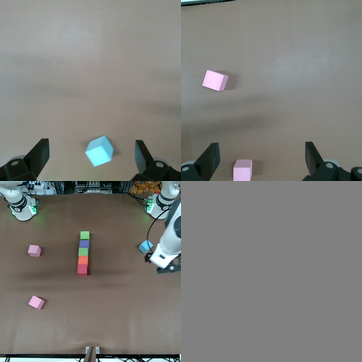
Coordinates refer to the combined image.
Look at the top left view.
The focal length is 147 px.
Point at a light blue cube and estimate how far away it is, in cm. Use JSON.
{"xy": [99, 151], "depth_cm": 44.5}
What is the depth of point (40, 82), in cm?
48.7
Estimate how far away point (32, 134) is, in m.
0.548
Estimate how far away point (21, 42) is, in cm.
46.3
